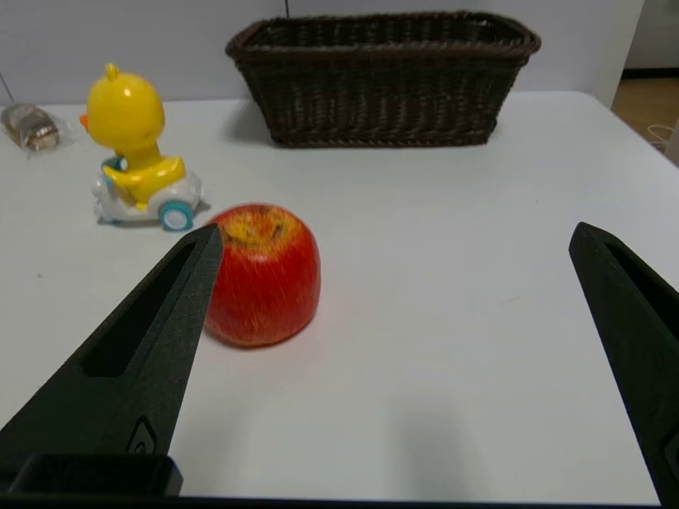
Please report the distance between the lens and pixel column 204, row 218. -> ~41.3 cm.
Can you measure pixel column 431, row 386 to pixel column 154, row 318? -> ~19.9 cm.
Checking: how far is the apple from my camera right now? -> ~25.6 cm.
